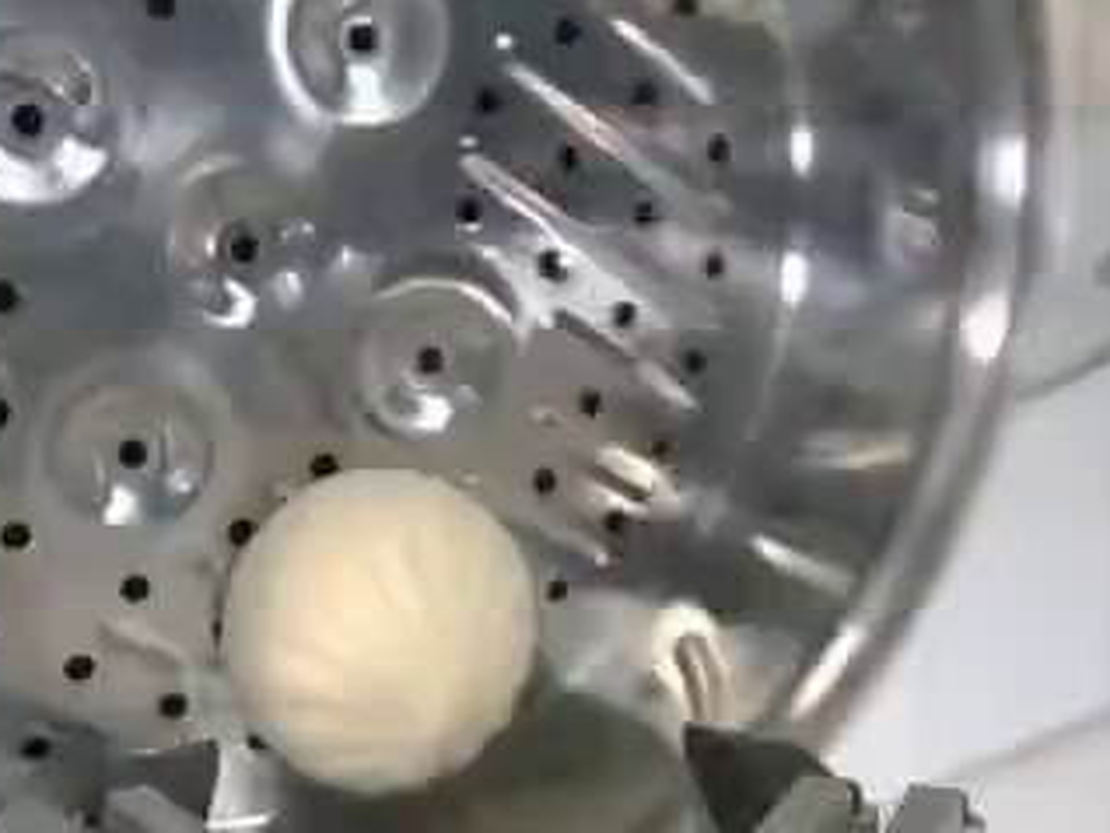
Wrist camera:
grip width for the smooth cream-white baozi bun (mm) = 69
